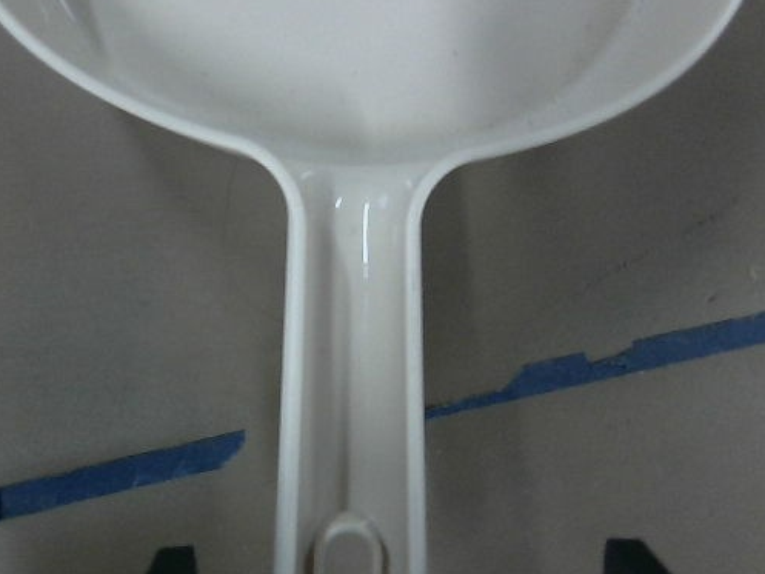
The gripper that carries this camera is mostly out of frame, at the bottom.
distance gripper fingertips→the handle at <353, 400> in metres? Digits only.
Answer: 0.039
